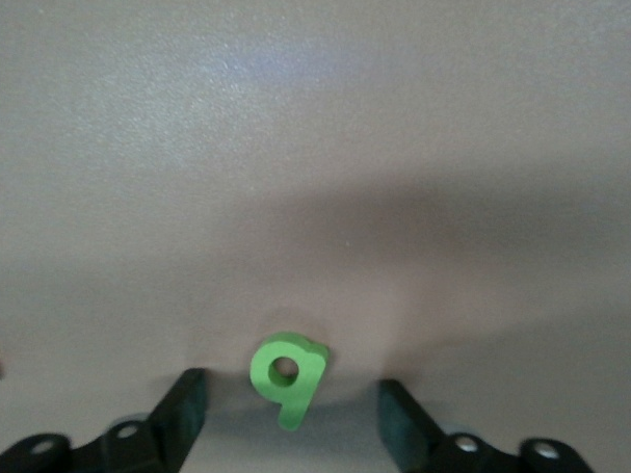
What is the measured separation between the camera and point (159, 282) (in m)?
0.144

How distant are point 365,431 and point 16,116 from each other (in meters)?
0.165

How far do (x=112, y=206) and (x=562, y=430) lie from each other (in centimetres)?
17.7

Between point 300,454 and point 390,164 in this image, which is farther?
point 300,454

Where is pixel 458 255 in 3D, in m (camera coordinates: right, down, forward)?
(0.047, 0.006, 0.131)

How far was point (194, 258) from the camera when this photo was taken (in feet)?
0.462

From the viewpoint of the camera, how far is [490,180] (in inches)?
4.92

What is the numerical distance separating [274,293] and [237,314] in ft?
0.052

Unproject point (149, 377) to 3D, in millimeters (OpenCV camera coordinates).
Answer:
(-63, 54, 152)

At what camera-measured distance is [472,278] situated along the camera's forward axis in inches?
5.18

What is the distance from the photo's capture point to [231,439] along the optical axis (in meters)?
0.153

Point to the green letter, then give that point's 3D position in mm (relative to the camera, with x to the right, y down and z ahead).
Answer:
(288, 375), at (-10, 50, 144)

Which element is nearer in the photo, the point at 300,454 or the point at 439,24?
the point at 439,24

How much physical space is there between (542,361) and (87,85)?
17.8cm

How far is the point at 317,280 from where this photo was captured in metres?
0.137

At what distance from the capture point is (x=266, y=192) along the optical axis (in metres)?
0.134

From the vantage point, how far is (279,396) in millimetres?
138
